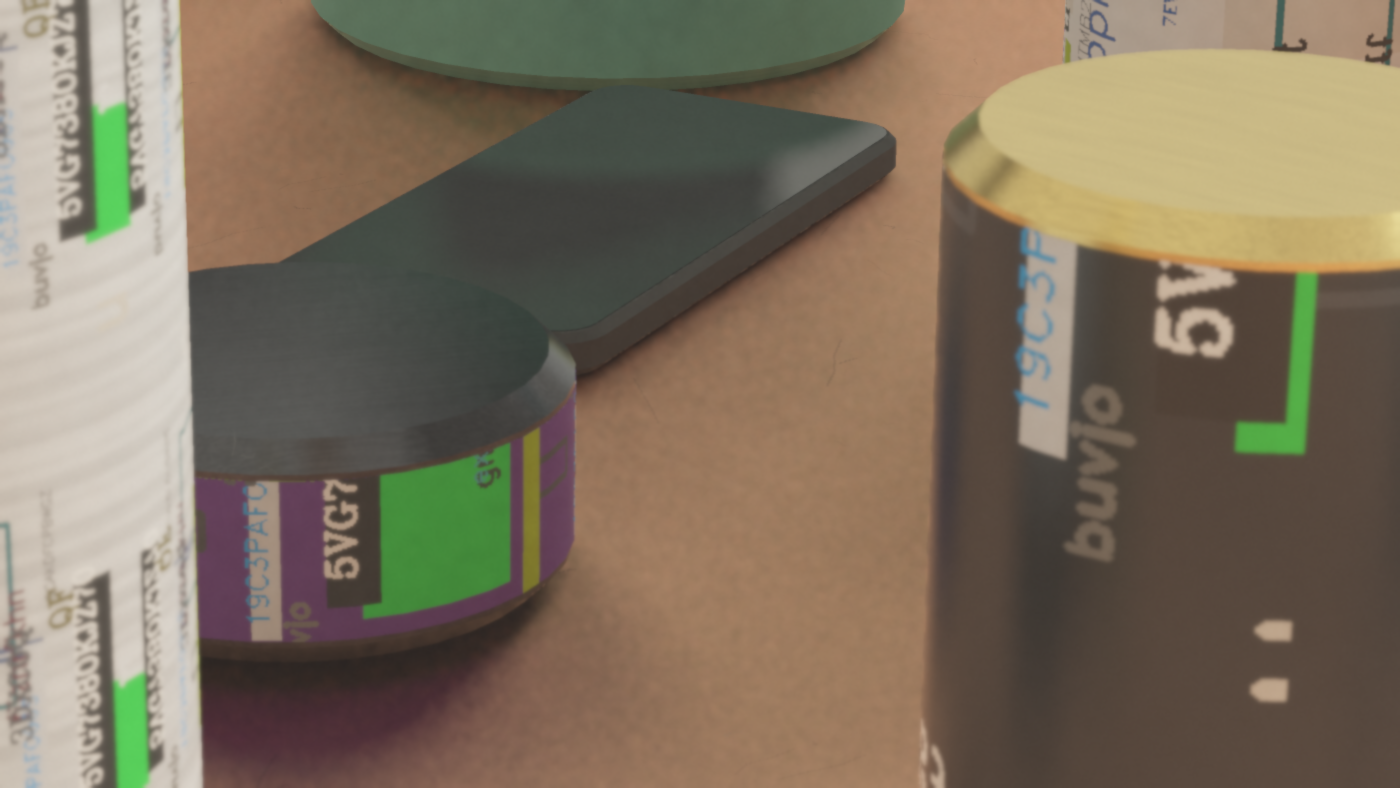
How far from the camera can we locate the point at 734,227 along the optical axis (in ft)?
2.548

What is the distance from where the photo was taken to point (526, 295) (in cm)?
74.0

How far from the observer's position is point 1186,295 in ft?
1.530

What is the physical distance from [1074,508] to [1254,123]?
5.3cm

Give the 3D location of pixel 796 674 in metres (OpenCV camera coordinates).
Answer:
(0.014, 0.041, 0.613)

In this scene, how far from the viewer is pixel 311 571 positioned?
0.605 meters

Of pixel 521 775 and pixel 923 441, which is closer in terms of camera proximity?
pixel 521 775

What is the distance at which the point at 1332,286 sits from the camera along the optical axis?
464mm

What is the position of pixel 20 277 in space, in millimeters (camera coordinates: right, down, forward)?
(-68, -12, 420)

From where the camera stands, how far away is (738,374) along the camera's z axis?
2.389 feet

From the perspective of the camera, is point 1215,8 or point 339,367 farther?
point 1215,8

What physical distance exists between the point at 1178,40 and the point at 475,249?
0.133 meters

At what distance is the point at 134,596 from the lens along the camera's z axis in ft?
1.460

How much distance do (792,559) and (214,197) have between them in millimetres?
204

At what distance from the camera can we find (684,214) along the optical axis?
78.3 cm

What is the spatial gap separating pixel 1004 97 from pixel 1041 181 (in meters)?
0.031

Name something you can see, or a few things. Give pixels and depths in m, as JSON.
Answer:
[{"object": "can", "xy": [370, 458], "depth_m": 0.603}]

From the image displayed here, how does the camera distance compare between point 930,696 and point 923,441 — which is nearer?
point 930,696
